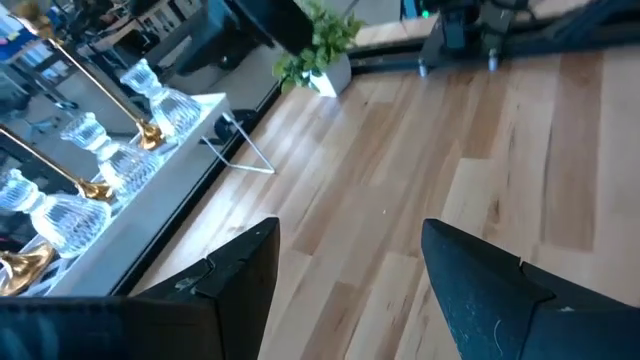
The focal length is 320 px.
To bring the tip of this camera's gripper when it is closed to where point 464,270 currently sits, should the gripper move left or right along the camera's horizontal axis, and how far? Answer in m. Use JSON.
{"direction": "right", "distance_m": 0.025}

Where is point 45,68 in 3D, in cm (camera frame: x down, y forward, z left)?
(-146.9, 413.0, 356.8)

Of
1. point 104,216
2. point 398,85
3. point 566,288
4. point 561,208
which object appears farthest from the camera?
point 398,85

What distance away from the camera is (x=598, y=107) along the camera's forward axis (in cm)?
37.3

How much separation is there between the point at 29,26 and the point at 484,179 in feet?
1.711

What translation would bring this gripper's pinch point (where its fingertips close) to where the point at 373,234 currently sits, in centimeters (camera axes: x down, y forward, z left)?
(4.3, 27.6, -5.1)

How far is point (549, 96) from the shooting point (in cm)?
41.2

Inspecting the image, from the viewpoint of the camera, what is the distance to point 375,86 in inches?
23.18

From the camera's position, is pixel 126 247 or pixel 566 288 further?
pixel 126 247

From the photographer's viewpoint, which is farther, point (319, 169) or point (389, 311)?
point (319, 169)

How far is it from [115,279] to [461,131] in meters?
0.557

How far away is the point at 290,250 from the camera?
1.380 feet

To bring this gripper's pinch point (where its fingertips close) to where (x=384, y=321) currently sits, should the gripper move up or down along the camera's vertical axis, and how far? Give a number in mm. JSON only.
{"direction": "down", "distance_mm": 117}

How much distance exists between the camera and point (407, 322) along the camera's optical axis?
30.5 cm

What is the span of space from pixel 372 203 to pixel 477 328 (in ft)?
1.119

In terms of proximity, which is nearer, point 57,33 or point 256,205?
point 57,33

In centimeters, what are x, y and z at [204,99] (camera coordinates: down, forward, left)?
(-11.8, 46.0, 16.7)

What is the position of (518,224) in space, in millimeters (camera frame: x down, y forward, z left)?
(42, 323, -197)

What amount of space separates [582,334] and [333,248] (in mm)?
353

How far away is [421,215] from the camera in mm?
375

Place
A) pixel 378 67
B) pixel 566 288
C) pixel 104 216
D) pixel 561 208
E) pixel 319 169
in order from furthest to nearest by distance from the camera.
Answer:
pixel 378 67 > pixel 319 169 > pixel 104 216 > pixel 561 208 > pixel 566 288

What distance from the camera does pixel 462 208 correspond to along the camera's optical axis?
0.360 meters

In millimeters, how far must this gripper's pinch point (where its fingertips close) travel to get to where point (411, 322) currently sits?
237

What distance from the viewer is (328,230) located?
41.6cm

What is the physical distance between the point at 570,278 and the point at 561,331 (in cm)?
28.9

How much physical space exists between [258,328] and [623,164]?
0.398m

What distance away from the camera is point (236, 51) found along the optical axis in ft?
0.841
